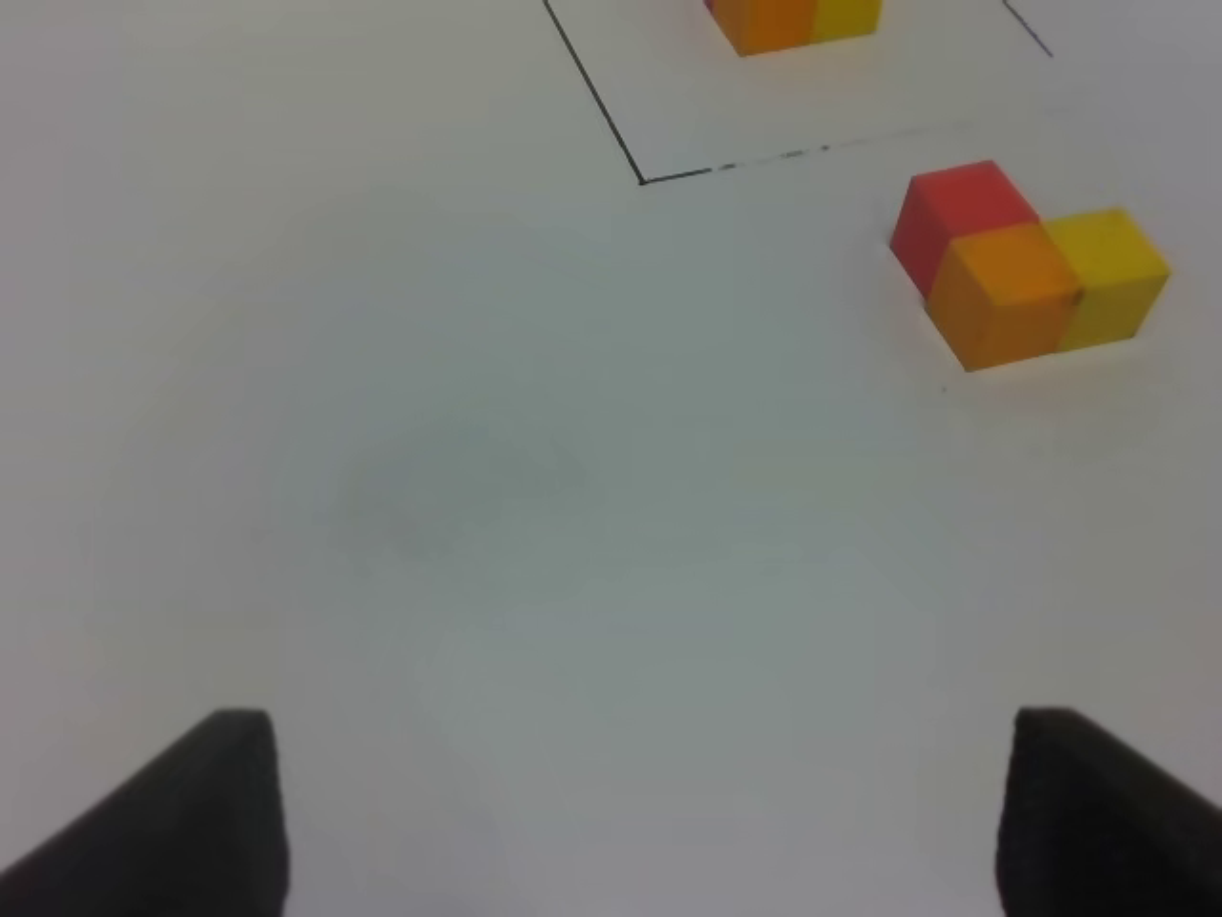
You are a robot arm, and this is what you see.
(1) Measured side to side, is the cube located at (1007, 291) larger than 90 mm? (Y/N)
Solution: N.
(2) Please give distance of the yellow block located at (1121, 272) from the cube located at (1007, 291).
Solution: 46 mm.
